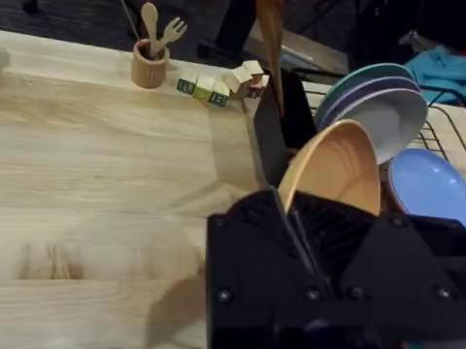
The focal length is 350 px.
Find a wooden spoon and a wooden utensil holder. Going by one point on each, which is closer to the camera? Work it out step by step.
Wooden spoon: at (271, 32), depth ≈ 48.2 cm
Wooden utensil holder: at (148, 69), depth ≈ 58.4 cm
Depths: 48.2 < 58.4
Answer: wooden spoon
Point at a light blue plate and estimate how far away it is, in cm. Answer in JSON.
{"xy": [432, 193], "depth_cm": 64.5}
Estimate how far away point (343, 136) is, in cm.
22.9
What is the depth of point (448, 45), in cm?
210.4
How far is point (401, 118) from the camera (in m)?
0.584
